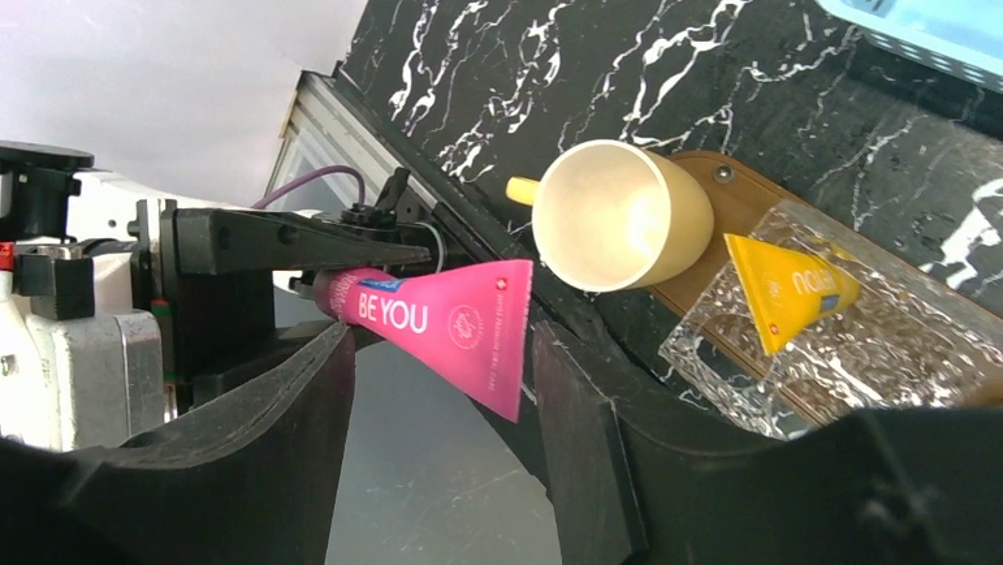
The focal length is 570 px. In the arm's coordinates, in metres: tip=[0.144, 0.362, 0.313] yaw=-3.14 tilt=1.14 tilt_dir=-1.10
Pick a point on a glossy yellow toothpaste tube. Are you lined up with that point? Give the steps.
Glossy yellow toothpaste tube: at (798, 290)
Spot straight below the gripper: (695, 309)
Error right in the image ≈ 0.054 m
Error up in the image ≈ 0.009 m
Image right, in the arm's axes = (cos(yaw), sin(yaw)) = (cos(-3.14), sin(-3.14)) = (-1.000, -0.002)
Image up, in the arm's axes = (-sin(yaw), cos(yaw)) = (0.002, -1.000)
Move = error right * image right + error up * image up = 0.054 * (-1.000, -0.002) + 0.009 * (0.002, -1.000) = (-0.054, -0.009) m
Goal = tip + move = (0.144, 0.362) + (-0.054, -0.009) = (0.090, 0.353) m
Distance to move = sqrt((-0.054)^2 + (-0.009)^2) = 0.055 m
Lined up (within 0.02 m)? 0.055 >= 0.02, so no
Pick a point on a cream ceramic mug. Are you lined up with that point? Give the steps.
Cream ceramic mug: at (622, 207)
Spot straight below the gripper: (695, 309)
Error right in the image ≈ -0.042 m
Error up in the image ≈ 0.058 m
Image right, in the arm's axes = (cos(yaw), sin(yaw)) = (cos(-3.14), sin(-3.14)) = (-1.000, -0.002)
Image up, in the arm's axes = (-sin(yaw), cos(yaw)) = (0.002, -1.000)
Move = error right * image right + error up * image up = -0.042 * (-1.000, -0.002) + 0.058 * (0.002, -1.000) = (0.042, -0.058) m
Goal = tip + move = (0.144, 0.362) + (0.042, -0.058) = (0.186, 0.304) m
Distance to move = sqrt(0.042^2 + (-0.058)^2) = 0.072 m
Lined up (within 0.02 m)? 0.072 >= 0.02, so no
